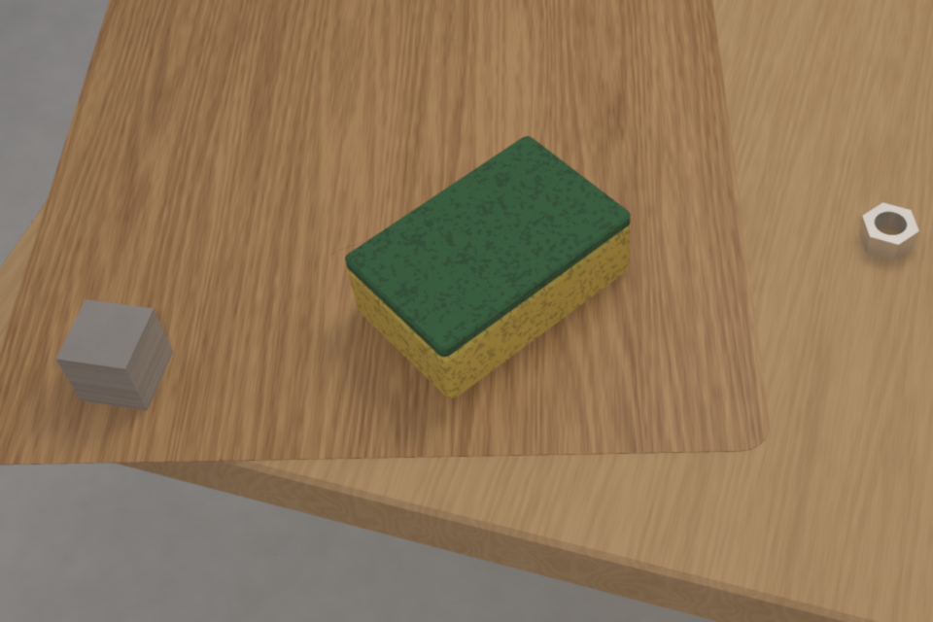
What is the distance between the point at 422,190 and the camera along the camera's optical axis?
54.5cm

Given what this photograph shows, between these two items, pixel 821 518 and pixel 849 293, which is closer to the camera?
pixel 821 518

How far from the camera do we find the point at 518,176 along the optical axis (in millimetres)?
498

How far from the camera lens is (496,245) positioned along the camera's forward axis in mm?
478

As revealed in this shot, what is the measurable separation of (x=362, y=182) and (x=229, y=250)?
65 millimetres

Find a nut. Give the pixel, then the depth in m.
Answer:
[892, 222], 0.507 m

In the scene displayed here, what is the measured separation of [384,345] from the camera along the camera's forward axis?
1.628 feet

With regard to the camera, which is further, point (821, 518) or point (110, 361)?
point (110, 361)

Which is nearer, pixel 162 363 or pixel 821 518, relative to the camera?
pixel 821 518

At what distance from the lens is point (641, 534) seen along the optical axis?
0.438 metres

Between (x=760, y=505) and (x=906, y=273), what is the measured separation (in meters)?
0.122

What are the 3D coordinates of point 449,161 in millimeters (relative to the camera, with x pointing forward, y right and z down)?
(554, -7, -65)

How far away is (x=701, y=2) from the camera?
0.604 meters

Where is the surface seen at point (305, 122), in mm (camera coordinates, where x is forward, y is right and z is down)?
(577, -73, -86)

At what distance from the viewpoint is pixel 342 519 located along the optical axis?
479 mm

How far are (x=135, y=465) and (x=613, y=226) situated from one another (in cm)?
21.0

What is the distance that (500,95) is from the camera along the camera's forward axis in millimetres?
577

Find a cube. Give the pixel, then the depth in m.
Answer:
(116, 355), 0.469 m

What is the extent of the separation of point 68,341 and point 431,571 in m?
0.757
